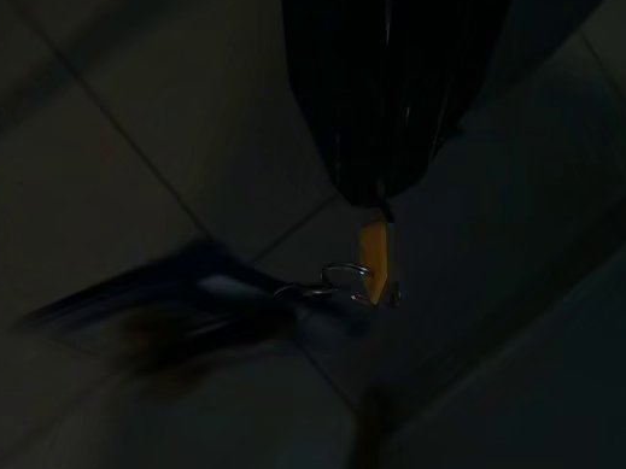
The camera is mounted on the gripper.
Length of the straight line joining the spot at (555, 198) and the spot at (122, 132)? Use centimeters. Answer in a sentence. Taking depth into account, the spot at (555, 198) and the spot at (122, 132) are 72.9 cm apart.
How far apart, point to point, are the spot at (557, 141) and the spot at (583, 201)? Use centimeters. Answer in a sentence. Taking depth into account, the spot at (557, 141) and the spot at (583, 201) are 11.9 cm apart.
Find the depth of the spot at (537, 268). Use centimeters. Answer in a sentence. The camera is separated from the spot at (537, 268) by 84.4 cm.
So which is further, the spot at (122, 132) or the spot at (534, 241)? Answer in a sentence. When the spot at (122, 132) and the spot at (534, 241) are compared by camera distance, the farther is the spot at (534, 241).
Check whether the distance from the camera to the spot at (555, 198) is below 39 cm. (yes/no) No.
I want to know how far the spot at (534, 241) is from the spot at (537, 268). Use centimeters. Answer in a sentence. The distance separating the spot at (534, 241) and the spot at (537, 268) is roughly 4.8 cm.
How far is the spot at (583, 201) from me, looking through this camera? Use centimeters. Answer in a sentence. In camera coordinates, the spot at (583, 201) has a depth of 86.7 cm.
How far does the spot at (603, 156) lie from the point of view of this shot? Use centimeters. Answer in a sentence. In camera coordinates, the spot at (603, 156) has a depth of 86.7 cm.
